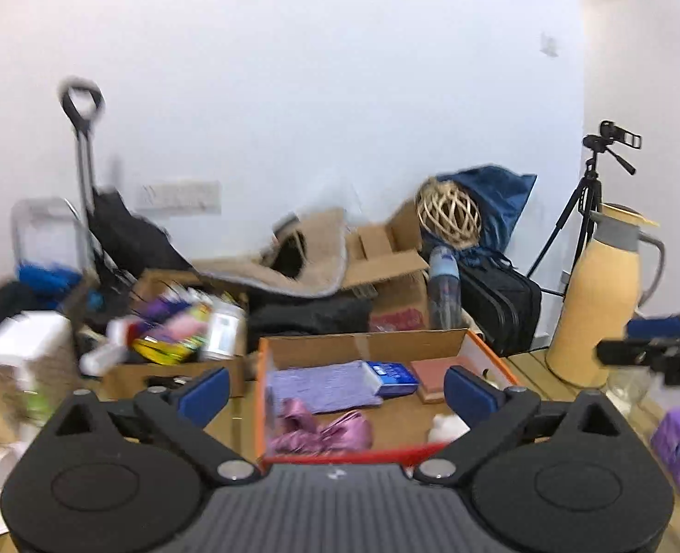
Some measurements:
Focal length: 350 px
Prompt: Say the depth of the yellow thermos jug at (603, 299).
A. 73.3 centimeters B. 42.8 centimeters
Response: B

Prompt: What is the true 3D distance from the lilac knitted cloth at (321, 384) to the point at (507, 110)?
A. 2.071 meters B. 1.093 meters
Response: B

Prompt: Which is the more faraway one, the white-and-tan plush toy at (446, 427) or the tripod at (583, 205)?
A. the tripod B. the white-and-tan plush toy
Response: A

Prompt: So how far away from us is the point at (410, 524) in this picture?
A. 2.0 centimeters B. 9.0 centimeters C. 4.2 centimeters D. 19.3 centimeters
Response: C

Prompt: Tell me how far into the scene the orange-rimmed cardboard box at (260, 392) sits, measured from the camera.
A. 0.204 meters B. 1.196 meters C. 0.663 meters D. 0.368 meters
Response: D

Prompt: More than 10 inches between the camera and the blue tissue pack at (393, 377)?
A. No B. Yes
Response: B

